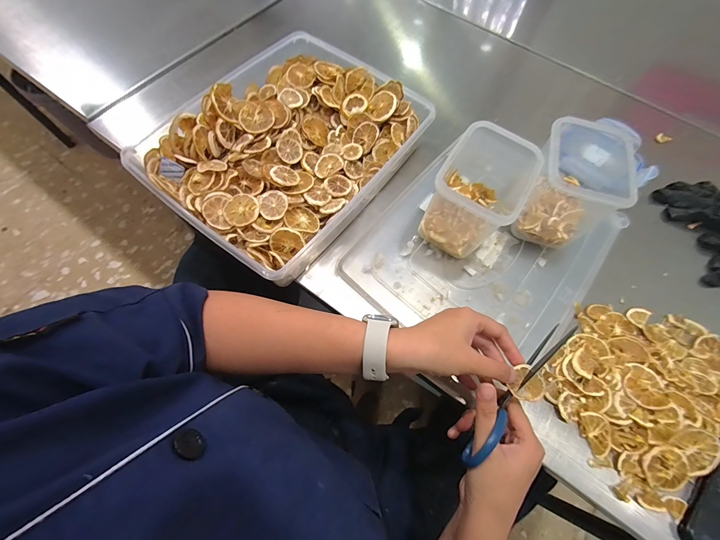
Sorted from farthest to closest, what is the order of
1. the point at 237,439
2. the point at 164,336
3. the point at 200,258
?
1. the point at 200,258
2. the point at 164,336
3. the point at 237,439

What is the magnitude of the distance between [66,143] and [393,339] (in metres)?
1.838

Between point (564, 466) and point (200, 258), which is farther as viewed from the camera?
point (200, 258)

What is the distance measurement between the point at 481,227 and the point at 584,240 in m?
0.161

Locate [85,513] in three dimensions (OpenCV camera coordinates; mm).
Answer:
(-131, 117, 145)

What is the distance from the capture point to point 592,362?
36.9 cm

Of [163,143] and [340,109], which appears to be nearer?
[163,143]

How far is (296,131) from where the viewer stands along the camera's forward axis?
0.440 m

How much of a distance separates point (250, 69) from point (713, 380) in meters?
0.759

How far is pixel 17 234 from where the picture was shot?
1138 mm

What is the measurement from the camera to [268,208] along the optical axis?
38.9 cm

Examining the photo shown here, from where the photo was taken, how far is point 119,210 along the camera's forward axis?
1.236 metres

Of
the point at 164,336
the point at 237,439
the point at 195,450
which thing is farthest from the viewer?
the point at 164,336

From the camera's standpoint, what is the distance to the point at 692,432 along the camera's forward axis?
13.02 inches

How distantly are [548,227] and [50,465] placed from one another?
50.4 centimetres

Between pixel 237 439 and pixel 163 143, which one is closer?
pixel 237 439

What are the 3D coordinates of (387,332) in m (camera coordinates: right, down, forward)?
(0.027, 0.060, 0.291)

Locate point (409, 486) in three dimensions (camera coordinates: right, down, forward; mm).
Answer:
(69, 303, 424)

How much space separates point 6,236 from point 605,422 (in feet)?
6.036

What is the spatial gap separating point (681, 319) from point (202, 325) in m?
0.601

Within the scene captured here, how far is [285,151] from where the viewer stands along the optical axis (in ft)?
1.420

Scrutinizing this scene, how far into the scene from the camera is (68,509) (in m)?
0.142

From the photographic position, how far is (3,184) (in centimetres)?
120.8
